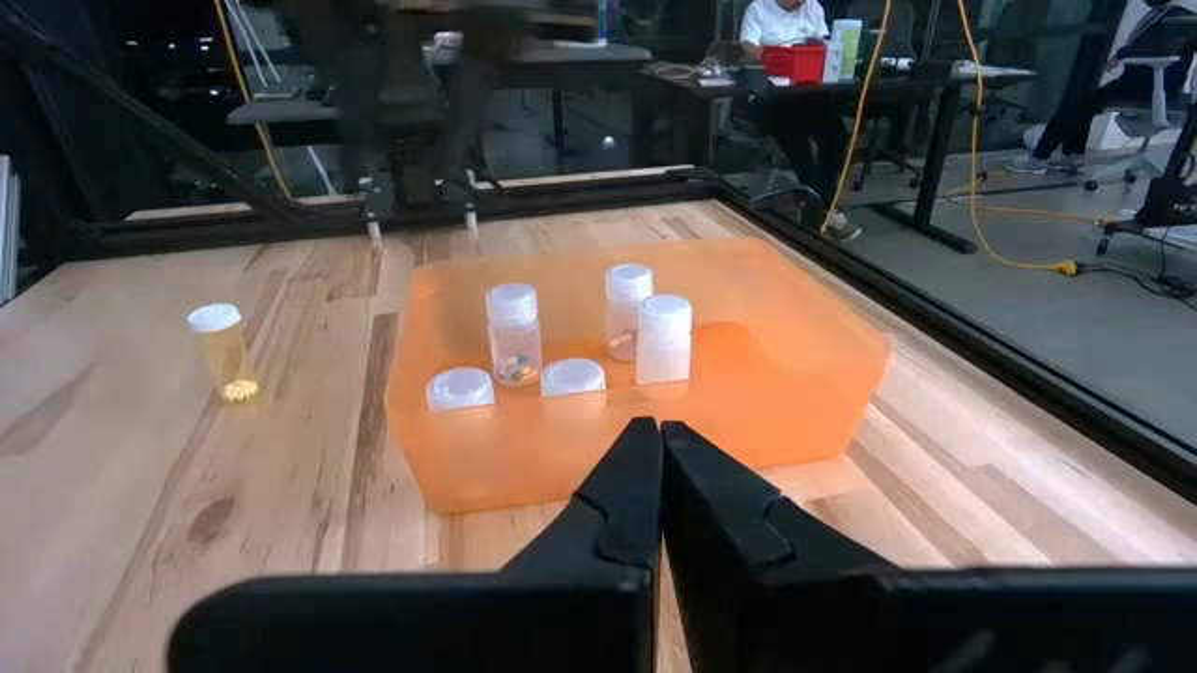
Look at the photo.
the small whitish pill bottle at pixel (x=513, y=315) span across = 3cm
